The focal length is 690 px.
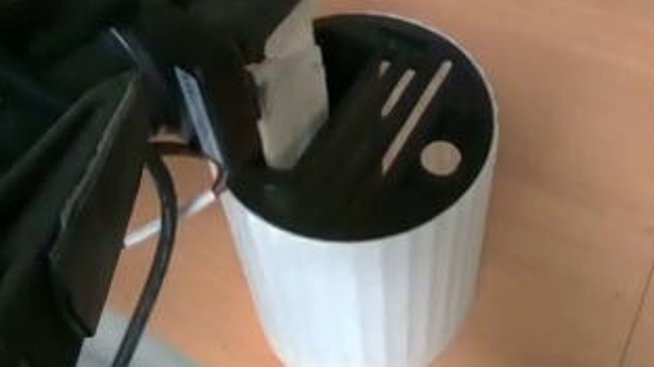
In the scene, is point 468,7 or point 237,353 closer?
point 237,353

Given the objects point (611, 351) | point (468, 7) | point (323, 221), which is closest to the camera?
point (323, 221)

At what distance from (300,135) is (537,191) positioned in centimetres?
26.7

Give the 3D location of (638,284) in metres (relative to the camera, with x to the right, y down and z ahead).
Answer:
(0.227, 0.073, 0.497)

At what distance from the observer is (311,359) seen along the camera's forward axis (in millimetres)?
442

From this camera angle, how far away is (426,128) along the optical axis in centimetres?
34.8

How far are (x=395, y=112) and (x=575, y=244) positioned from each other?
0.787ft

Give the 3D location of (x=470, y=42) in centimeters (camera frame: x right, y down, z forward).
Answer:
(13.9, -13.5, 64.5)

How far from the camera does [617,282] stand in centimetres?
50.0

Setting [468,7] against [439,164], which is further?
[468,7]

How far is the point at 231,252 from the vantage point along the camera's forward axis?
0.54 meters

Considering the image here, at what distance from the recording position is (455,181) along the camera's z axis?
333 millimetres

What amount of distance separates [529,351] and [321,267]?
210mm

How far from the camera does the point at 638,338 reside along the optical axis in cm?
47.5

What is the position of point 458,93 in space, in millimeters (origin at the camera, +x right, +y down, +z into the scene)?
(69, -47, 354)

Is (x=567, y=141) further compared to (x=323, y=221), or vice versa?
(x=567, y=141)

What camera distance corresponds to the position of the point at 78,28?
0.783 ft

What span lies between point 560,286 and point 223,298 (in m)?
0.25

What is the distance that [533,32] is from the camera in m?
0.65

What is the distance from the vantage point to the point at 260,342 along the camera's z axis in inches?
19.66

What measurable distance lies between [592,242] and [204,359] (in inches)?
11.72

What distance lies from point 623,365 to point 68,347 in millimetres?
447

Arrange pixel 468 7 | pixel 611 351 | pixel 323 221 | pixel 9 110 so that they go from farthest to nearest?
pixel 468 7, pixel 611 351, pixel 323 221, pixel 9 110
